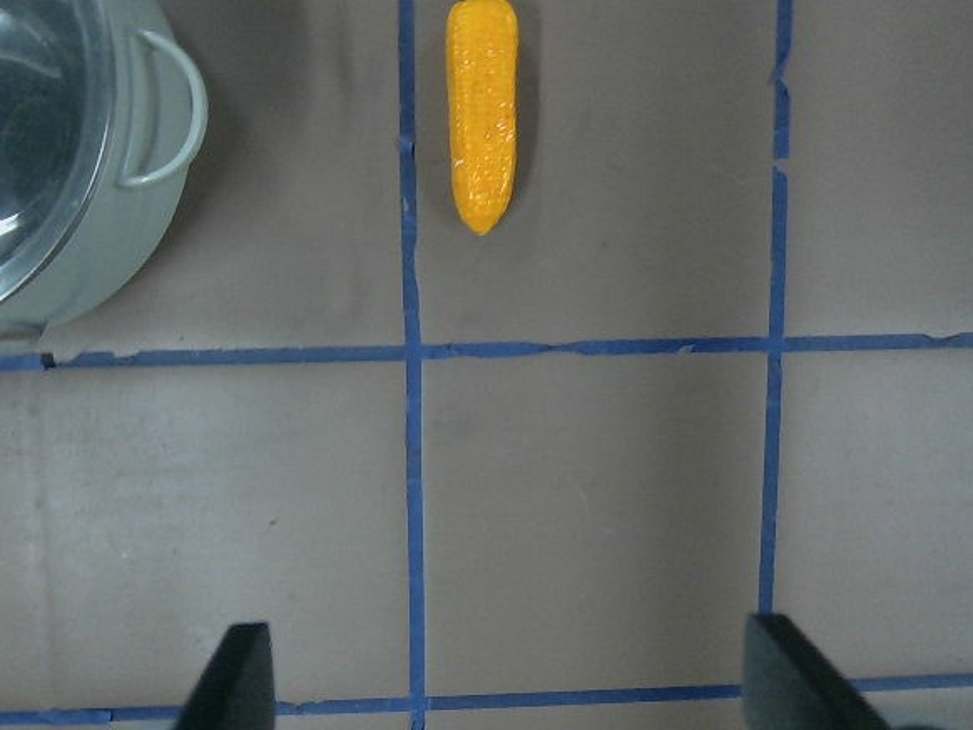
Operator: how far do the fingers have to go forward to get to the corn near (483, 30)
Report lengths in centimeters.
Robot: Looks like 30.0 centimeters.
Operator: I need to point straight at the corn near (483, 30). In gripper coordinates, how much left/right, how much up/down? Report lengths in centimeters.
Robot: You'd move 0.9 centimeters right and 21.7 centimeters up.
